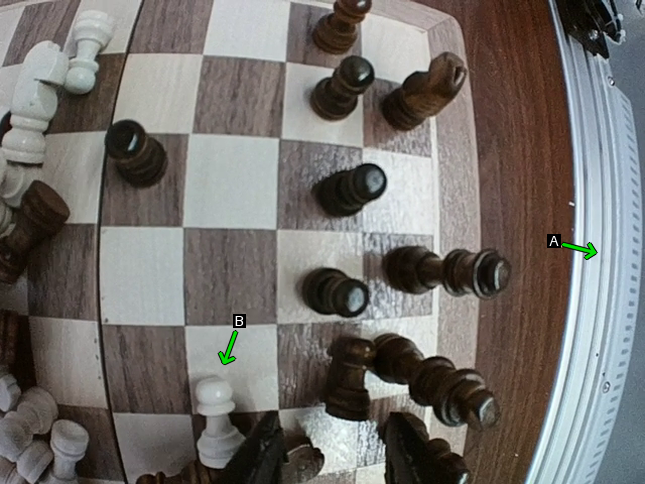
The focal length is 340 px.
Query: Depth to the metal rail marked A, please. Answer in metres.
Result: around 0.200 meters
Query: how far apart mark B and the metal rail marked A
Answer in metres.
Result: around 0.252 meters
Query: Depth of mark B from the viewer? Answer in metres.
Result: around 0.102 meters
